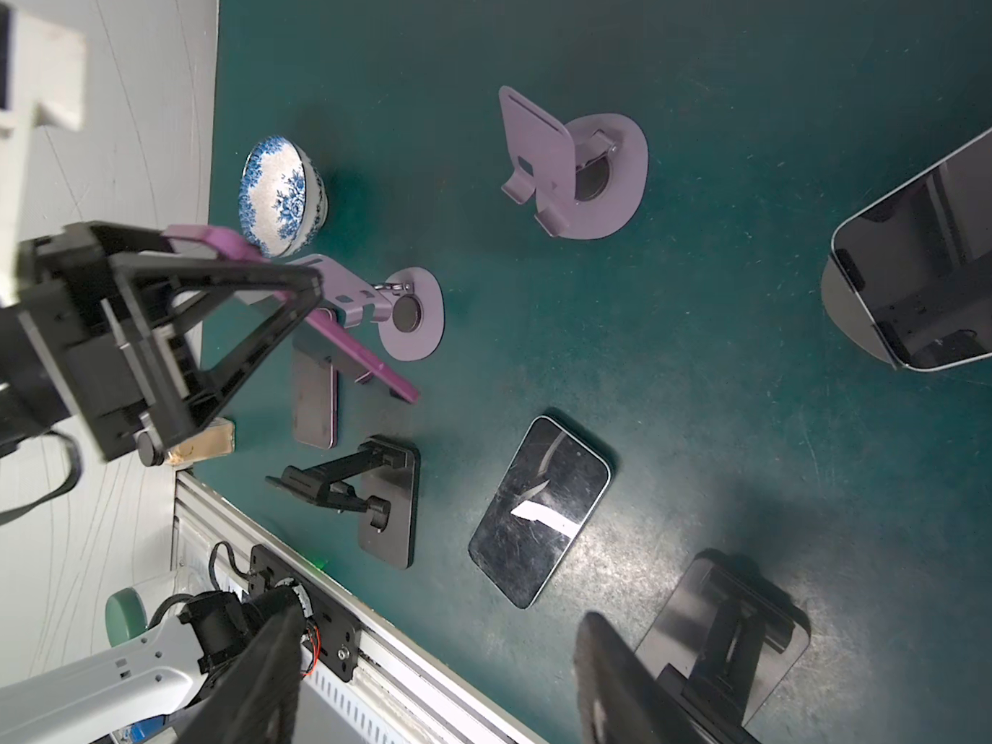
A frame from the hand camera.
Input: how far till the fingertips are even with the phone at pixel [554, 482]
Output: 241 mm
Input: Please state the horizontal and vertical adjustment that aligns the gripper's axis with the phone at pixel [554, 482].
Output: 95 mm to the right, 157 mm down
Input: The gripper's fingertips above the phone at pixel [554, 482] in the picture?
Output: no
